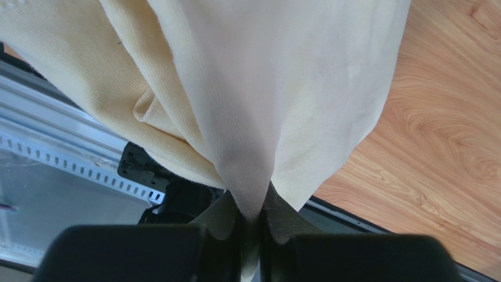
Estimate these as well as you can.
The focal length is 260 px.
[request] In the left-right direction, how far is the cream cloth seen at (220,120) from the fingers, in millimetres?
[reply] left 12 millimetres
